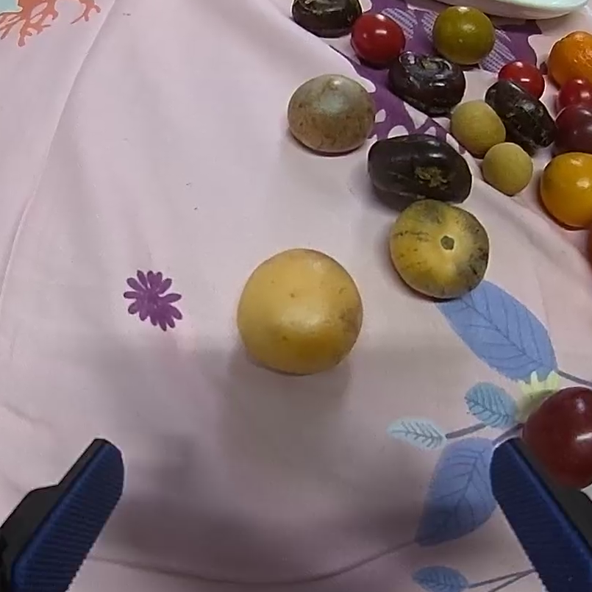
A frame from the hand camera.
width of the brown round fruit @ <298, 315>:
4 cm
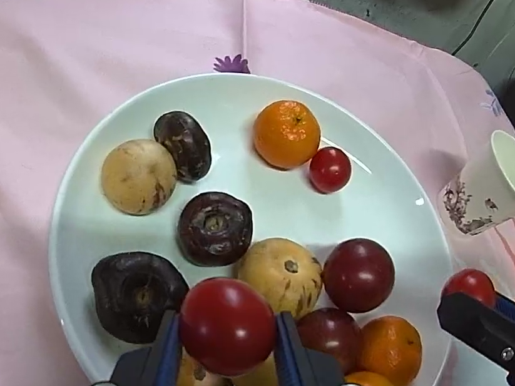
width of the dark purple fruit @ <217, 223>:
4 cm
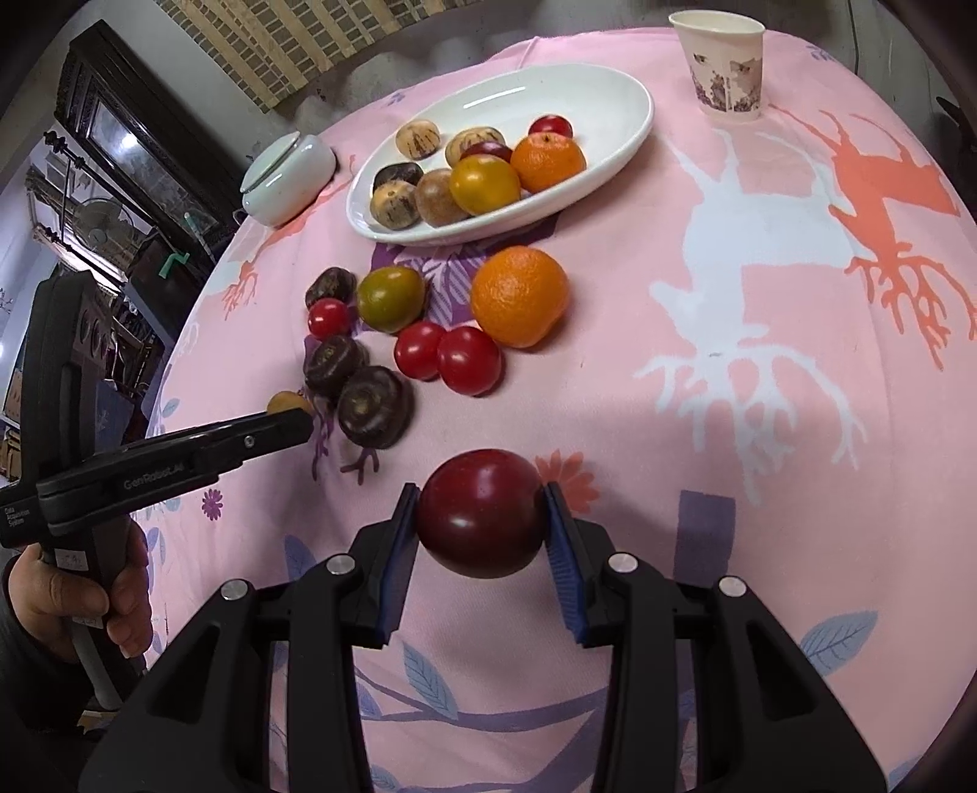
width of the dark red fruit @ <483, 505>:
4 cm
